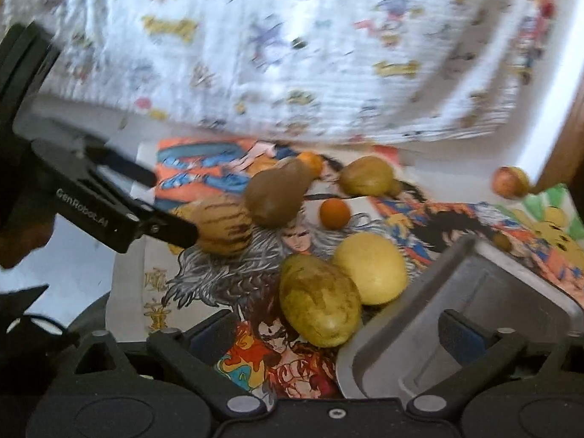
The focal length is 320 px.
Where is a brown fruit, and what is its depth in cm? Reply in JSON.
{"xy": [221, 218], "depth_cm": 22.7}
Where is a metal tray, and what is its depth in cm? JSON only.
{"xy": [396, 356], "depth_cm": 22.1}
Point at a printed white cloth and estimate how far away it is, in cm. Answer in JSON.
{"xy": [304, 41], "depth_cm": 33.9}
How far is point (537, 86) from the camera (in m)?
0.534
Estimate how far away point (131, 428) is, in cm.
4.1
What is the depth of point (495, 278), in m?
0.337
